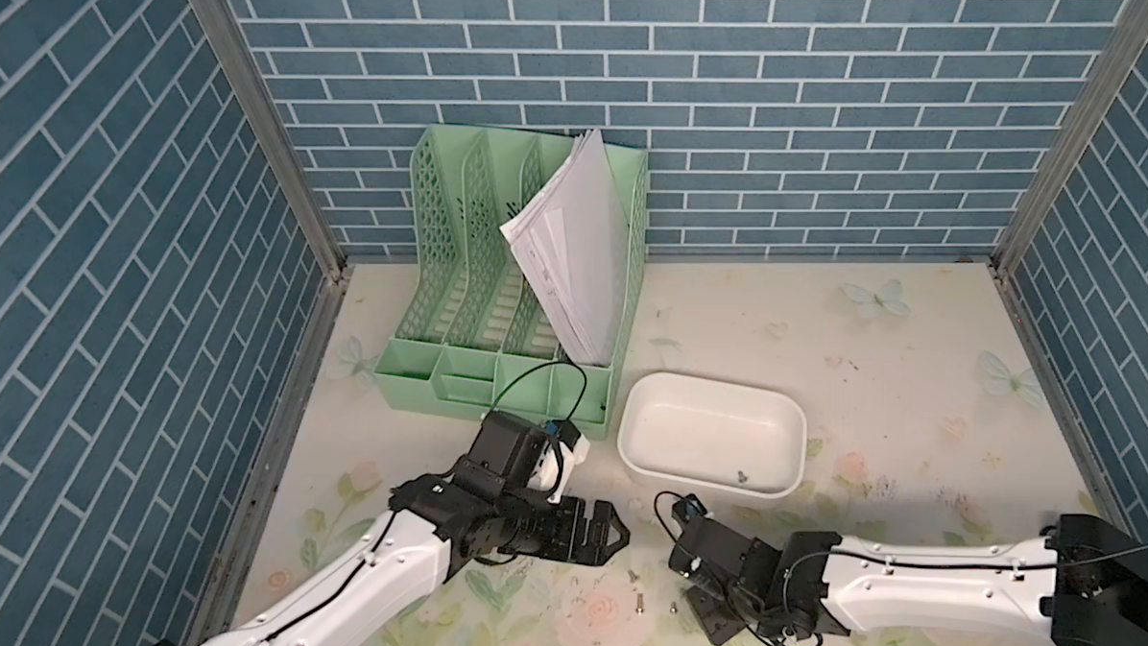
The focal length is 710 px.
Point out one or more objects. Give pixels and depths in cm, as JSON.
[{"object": "white paper stack", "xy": [570, 242], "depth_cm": 92.7}]
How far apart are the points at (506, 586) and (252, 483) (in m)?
0.43
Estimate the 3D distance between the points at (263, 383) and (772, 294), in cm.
80.6
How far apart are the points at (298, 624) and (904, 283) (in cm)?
104.2
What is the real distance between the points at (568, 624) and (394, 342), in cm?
45.9
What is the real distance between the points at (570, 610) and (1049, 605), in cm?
55.7
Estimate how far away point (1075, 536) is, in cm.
47.3
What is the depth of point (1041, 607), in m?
0.46
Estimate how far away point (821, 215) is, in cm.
120.5
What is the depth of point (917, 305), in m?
1.19
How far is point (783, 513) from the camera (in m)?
0.94
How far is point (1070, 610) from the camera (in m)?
0.44
